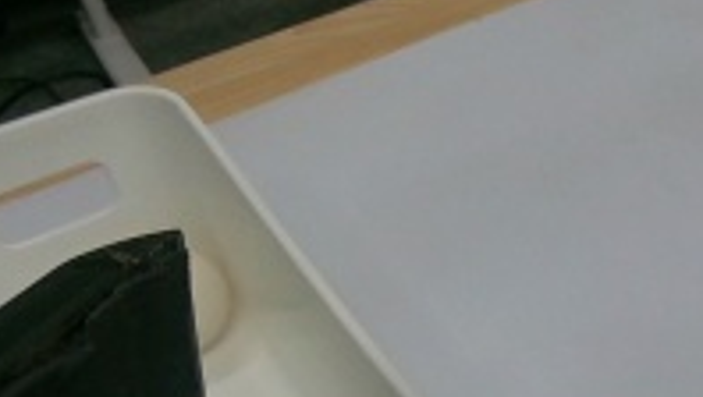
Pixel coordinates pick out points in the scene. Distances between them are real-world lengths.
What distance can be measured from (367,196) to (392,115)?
0.216 ft

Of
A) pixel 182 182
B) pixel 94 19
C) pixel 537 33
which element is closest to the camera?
pixel 182 182

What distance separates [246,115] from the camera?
424 millimetres

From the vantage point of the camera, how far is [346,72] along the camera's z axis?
445mm

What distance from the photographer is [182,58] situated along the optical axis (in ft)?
5.57

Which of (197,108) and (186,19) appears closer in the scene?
(197,108)

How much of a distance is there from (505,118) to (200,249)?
6.88 inches

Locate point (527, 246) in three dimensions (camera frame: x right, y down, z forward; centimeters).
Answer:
(7.6, 2.1, 32.3)

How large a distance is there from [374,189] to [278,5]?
5.001ft

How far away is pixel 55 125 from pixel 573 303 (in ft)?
0.64

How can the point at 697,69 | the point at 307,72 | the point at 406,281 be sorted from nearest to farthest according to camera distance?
1. the point at 406,281
2. the point at 697,69
3. the point at 307,72

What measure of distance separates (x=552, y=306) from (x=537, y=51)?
7.65 inches

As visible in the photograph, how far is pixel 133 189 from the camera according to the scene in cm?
29.4

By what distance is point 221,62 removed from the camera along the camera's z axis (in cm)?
50.6

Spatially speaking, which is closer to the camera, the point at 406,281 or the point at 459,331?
the point at 459,331

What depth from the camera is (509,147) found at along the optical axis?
0.38 metres

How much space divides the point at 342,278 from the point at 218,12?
1.59 metres

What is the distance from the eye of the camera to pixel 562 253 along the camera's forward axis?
1.038 ft

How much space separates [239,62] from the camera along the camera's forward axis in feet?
1.66

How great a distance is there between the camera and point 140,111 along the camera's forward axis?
277 mm

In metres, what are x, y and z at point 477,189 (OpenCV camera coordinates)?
(0.059, -0.004, 0.355)

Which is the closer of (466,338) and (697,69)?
(466,338)

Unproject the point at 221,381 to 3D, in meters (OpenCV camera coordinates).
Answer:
(-0.046, 0.067, 0.292)
